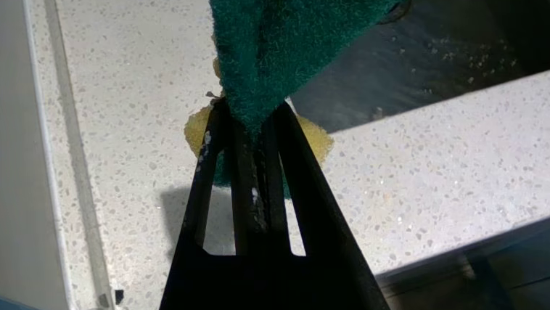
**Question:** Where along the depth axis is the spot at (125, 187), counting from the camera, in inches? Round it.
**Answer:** The z-distance from the camera to the spot at (125, 187) is 12 inches.

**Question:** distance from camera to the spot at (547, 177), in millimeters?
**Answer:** The spot at (547, 177) appears at a camera distance of 341 millimeters.

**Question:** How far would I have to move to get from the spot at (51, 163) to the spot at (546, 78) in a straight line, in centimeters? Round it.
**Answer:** The distance from the spot at (51, 163) to the spot at (546, 78) is 35 centimeters.

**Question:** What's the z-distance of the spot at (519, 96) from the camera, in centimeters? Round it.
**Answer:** The depth of the spot at (519, 96) is 37 centimeters.

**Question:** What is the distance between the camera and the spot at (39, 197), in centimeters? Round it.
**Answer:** Seen from the camera, the spot at (39, 197) lies at a depth of 23 centimeters.

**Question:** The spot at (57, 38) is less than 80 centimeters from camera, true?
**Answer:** Yes.

